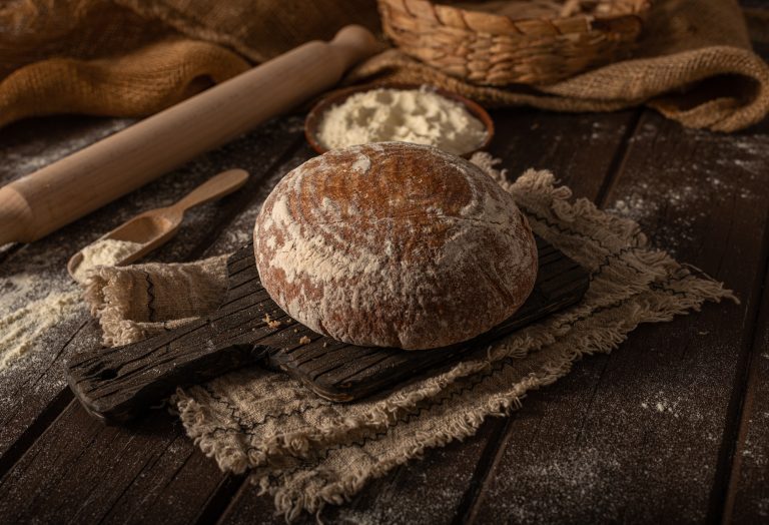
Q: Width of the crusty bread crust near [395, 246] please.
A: 19.0 centimeters
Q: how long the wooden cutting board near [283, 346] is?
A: 34.9 centimeters
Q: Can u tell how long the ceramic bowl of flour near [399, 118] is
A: 17.4 centimeters
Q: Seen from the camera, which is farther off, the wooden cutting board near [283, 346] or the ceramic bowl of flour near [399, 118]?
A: the ceramic bowl of flour
